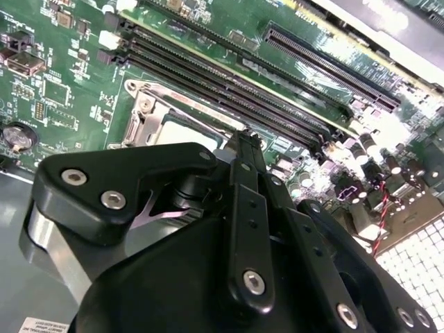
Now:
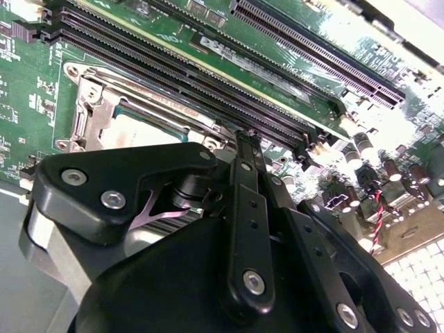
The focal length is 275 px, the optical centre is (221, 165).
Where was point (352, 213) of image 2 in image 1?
[360, 204]
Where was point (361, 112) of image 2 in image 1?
[365, 116]
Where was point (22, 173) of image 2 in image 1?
hidden
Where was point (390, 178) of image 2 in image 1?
[392, 171]
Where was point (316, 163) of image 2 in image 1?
[330, 159]
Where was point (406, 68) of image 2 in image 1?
[400, 80]
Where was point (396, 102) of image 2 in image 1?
[394, 107]
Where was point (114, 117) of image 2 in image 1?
[162, 124]
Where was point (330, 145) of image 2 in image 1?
[342, 143]
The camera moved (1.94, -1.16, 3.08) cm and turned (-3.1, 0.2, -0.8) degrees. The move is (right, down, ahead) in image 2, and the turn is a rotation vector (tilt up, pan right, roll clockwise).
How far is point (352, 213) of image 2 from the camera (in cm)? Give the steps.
Same point in image 1: (360, 204)
Lens distortion: small
Without the rotation = (360, 204) rotated by (3.1, -0.2, 0.8) degrees = (357, 191)
Parallax in y = 191 - 213 = -22 px
Pixels from centre = 191 - 165 = 26 px
Depth = (focal length · move down - pixels from centre · move ahead) / parallax = (275 · (-1.16) - 26 · 3.08) / (-22) = (-319 - 80.08) / (-22) = -399.08 / (-22) = 18.1 cm
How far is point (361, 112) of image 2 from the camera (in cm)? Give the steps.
Same point in image 1: (365, 116)
Lens distortion: small
Without the rotation = (365, 116) rotated by (3.1, -0.2, 0.8) degrees = (366, 103)
Parallax in y = 103 - 112 = -9 px, too small to triangulate
Depth by eye ≈ 14.3 cm
